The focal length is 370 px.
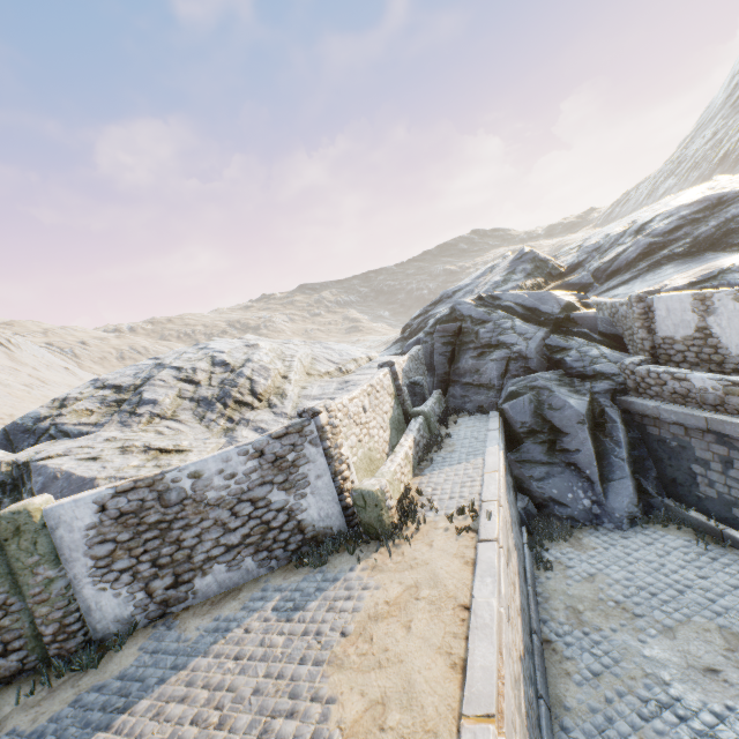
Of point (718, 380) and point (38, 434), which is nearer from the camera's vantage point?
point (718, 380)

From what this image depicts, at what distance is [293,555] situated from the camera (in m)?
8.45

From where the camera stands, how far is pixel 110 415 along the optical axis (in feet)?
47.5

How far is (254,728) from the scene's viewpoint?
484 cm

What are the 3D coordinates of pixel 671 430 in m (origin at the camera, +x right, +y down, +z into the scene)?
(8.85, 1.78, 10.83)

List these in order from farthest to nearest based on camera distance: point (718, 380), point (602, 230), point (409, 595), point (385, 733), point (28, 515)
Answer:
point (602, 230), point (718, 380), point (28, 515), point (409, 595), point (385, 733)

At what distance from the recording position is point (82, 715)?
5879 mm

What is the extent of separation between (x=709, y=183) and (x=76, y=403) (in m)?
35.3

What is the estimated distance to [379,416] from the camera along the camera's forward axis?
12.0 meters

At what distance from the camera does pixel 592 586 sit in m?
9.43

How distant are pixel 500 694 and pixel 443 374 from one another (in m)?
13.7

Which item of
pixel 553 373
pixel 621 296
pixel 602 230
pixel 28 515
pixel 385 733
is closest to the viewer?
pixel 385 733

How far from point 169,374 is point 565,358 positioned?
1659 centimetres

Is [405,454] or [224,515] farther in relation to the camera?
[405,454]

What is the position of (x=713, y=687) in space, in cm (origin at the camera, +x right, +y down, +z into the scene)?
(614, 569, 661)

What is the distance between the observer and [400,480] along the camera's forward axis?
9914mm

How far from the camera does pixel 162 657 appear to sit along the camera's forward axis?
21.8 feet

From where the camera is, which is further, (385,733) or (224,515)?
(224,515)

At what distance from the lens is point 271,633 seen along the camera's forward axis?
6426 millimetres

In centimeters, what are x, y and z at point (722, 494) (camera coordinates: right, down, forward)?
(913, 324, 956)

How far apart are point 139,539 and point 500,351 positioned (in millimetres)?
12846

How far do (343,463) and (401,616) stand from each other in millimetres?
3489

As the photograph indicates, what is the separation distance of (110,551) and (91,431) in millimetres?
7598
